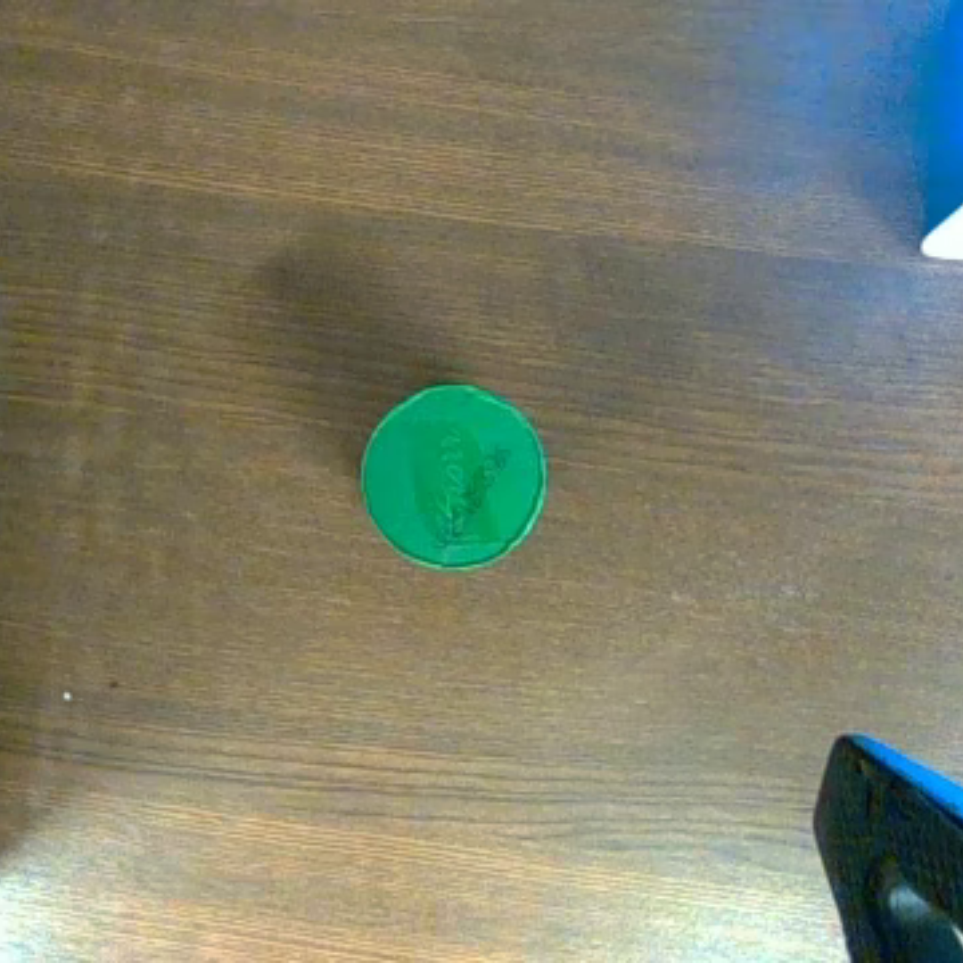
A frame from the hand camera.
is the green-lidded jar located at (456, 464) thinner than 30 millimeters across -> no
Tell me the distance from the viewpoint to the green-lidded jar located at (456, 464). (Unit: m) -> 0.311
